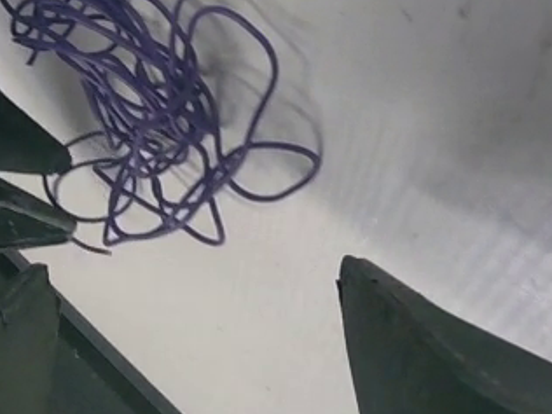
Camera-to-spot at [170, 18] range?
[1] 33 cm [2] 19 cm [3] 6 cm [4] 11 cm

2

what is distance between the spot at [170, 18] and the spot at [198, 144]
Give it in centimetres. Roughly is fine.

4 cm

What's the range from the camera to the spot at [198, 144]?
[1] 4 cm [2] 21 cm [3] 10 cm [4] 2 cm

2

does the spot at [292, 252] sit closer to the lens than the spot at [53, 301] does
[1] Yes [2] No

2

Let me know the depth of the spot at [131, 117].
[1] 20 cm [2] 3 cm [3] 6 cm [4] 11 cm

1

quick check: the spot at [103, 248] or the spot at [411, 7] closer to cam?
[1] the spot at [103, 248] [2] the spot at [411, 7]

2

